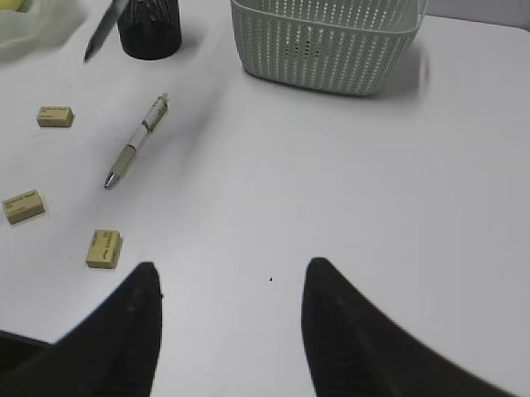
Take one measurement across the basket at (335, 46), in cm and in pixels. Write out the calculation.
Actual span ≈ 17.5 cm
Opposite edges: (237, 47), (407, 47)
Apparent span = 407 − 237 = 170 px
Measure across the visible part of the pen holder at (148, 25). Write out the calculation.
Actual span ≈ 7.1 cm
Opposite edges: (119, 30), (180, 30)
Apparent span = 180 − 119 = 61 px
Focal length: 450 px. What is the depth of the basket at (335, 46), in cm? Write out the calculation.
Depth = focal length × actual span / apparent span = 450 × 17.5 / 170 = 46.3 cm
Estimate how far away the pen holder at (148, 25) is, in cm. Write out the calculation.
Depth = focal length × actual span / apparent span = 450 × 7.1 / 61 = 52.4 cm
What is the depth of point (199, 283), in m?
0.36
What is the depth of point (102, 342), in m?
0.08
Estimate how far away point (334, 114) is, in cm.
48.3
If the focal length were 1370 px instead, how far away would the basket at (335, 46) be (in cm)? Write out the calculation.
Depth = focal length × actual span / apparent span = 1370 × 17.5 / 170 = 141.0 cm
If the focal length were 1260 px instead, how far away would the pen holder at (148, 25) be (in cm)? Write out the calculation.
Depth = focal length × actual span / apparent span = 1260 × 7.1 / 61 = 146.7 cm
